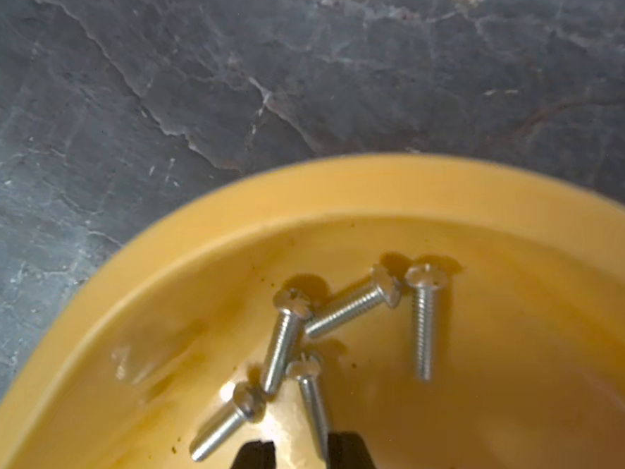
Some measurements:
- point (150, 42) depth estimate: 117 mm
- distance from point (150, 42) to point (475, 287): 96 mm
- point (266, 460) observed depth: 91 mm
- point (299, 92) depth estimate: 112 mm
- point (380, 449) depth value: 114 mm
- point (316, 391) depth value: 113 mm
- point (294, 102) to point (380, 449) straight line: 79 mm
- point (294, 102) camera depth: 112 mm
